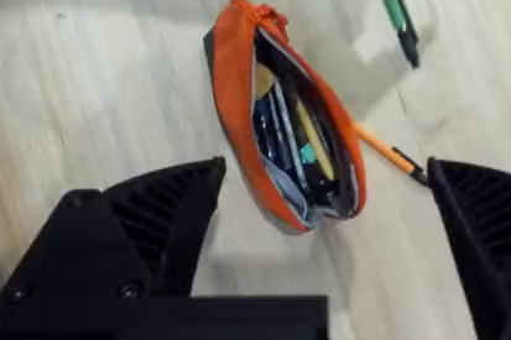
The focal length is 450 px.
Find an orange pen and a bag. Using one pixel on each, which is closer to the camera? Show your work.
Orange pen: pixel (392, 153), depth ≈ 49.0 cm
Bag: pixel (282, 114), depth ≈ 43.5 cm
Depths: 43.5 < 49.0
Closer: bag
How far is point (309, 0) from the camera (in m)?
0.500
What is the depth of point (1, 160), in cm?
39.7
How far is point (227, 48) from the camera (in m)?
0.410
